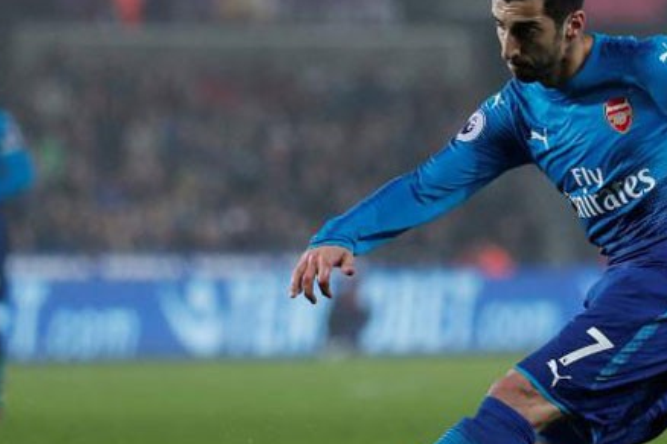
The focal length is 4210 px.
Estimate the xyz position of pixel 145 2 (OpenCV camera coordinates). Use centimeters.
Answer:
(-309, -361, 6941)

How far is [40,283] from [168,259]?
1.63m

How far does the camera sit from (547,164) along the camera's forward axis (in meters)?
10.8

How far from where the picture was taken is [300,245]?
57.2 m

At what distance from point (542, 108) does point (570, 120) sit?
13cm

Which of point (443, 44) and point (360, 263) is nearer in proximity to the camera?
point (360, 263)

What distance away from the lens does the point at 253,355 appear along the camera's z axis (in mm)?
51476

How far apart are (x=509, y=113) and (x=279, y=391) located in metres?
27.0

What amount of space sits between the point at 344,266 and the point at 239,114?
56.2 metres

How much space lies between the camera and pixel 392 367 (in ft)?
155

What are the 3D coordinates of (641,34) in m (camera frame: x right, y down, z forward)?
(4.93, -3.00, 67.30)

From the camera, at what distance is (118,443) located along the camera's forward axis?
2701cm

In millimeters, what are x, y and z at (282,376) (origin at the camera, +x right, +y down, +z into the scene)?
(-520, 1575, 42934)

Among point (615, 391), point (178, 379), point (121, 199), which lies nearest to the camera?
point (615, 391)

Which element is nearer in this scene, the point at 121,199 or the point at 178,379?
the point at 178,379

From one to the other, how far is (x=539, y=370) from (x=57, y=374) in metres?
34.5

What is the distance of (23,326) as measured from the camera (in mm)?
50256

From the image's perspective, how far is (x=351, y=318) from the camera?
52.3 metres

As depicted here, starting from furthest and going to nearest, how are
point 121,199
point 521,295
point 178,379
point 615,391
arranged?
1. point 121,199
2. point 521,295
3. point 178,379
4. point 615,391

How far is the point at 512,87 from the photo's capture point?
35.9 feet

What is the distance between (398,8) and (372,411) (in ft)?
124

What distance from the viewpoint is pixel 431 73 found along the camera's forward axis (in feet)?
232

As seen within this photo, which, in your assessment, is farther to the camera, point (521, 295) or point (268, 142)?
point (268, 142)
